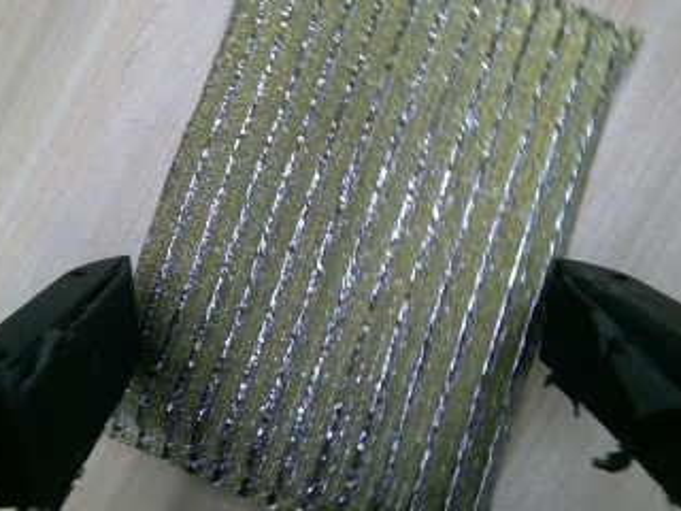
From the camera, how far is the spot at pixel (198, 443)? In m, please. Around 0.101 m.
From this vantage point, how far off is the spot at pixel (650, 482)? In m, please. Around 0.107 m.
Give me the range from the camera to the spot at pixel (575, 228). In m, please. Around 0.115 m.
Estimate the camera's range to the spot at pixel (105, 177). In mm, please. Around 113 mm.
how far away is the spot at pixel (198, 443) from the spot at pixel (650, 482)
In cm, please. Around 10.0 cm.
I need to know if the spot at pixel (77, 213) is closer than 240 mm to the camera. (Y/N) Y.
